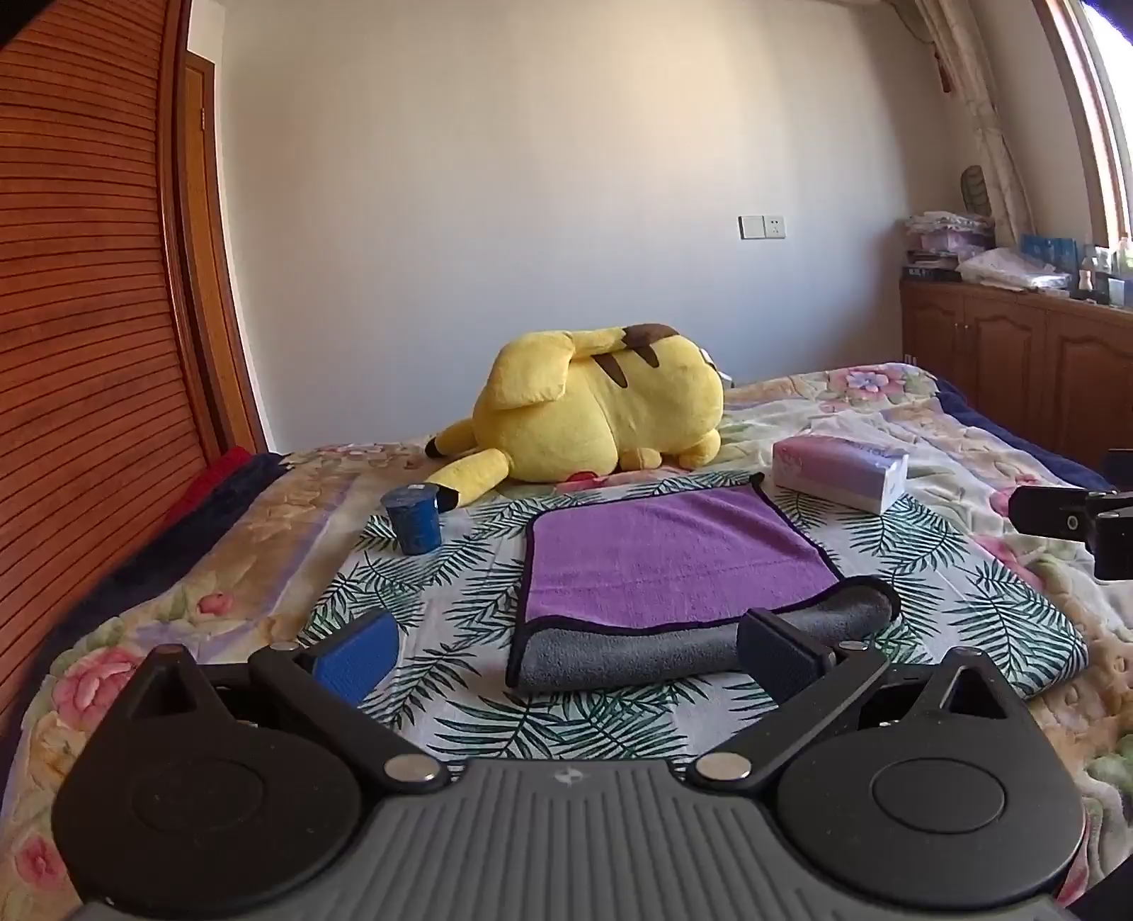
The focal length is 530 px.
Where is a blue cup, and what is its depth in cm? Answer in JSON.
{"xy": [411, 506], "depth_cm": 55.2}
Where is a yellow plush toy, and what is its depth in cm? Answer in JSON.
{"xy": [592, 401], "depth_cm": 75.8}
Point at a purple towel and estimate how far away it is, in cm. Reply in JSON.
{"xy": [682, 561], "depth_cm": 48.7}
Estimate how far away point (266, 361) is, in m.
1.706
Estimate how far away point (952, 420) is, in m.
0.808
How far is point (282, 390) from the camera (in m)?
1.752
